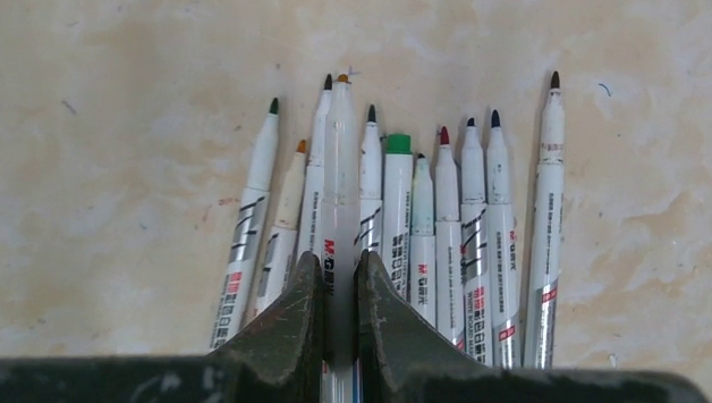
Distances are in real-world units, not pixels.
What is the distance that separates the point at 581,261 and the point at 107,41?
20.7 cm

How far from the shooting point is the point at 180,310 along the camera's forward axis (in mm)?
195

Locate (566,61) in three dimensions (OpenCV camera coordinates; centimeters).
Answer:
(8.3, -5.5, 19.2)

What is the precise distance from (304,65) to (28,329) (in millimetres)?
151

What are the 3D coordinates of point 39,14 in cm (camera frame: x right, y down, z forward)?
(-12.4, -7.3, 19.0)

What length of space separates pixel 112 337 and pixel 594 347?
0.19 meters

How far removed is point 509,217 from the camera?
18.4cm

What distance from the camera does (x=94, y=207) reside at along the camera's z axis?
7.60 inches

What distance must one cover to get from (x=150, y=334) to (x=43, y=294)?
0.04m

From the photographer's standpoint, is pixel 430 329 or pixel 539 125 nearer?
pixel 430 329

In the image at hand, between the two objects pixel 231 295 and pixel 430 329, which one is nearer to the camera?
pixel 430 329

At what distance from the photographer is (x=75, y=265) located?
0.636 feet

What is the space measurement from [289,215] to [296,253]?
0.01 m

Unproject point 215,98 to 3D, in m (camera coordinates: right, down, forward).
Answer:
(-0.055, -0.040, 0.192)

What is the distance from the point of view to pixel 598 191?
0.19m

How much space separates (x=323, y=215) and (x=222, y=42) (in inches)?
3.09

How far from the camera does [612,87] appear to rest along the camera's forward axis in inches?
7.57

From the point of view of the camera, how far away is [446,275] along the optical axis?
185 mm

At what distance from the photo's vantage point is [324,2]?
191mm

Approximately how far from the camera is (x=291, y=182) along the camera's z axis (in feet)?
0.62
